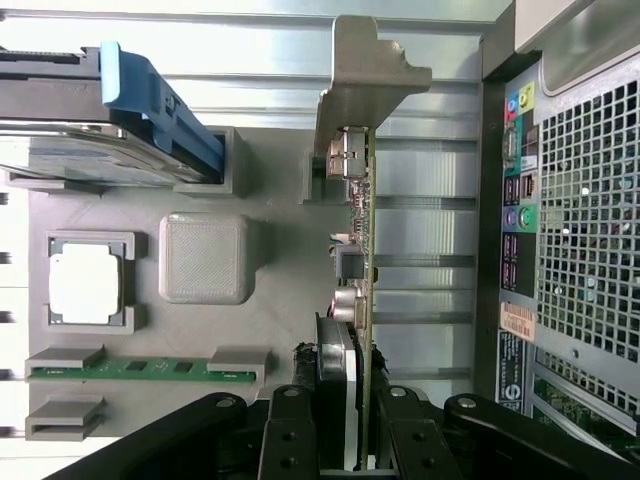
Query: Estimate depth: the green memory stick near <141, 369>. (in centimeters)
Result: 24.5
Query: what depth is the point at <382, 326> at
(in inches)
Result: 10.8
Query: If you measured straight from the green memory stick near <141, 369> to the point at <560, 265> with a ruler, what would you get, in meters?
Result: 0.247
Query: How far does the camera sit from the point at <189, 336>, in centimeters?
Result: 26.3
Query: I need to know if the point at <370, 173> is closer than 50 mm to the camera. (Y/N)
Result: N
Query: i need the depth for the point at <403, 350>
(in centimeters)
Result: 27.4
